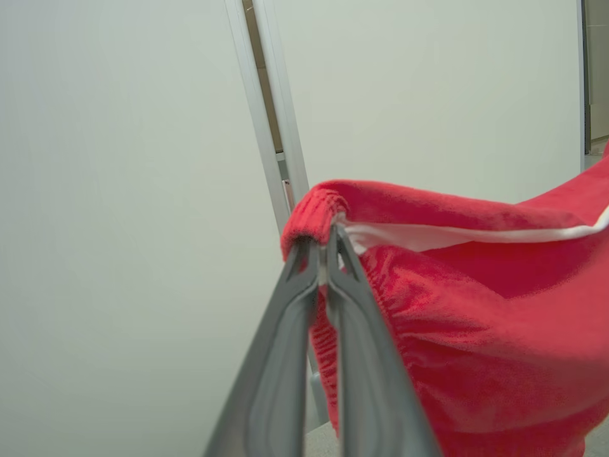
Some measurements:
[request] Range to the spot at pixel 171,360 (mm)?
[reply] That's 634mm.
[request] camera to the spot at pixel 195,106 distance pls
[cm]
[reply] About 56.3cm from the camera.
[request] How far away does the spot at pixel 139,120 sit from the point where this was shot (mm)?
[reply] Its depth is about 538mm.
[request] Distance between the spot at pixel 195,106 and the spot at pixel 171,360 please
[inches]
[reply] Straight line: 19.7in.
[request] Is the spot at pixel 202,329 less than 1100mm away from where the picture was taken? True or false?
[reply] True.
